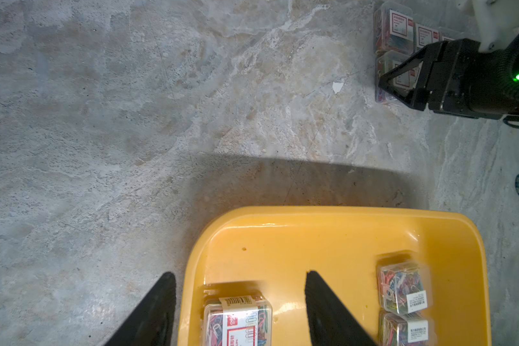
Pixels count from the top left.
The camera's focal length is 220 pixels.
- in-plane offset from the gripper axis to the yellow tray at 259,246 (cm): right: 2.2, down: 10.5
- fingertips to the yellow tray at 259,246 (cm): 15.6
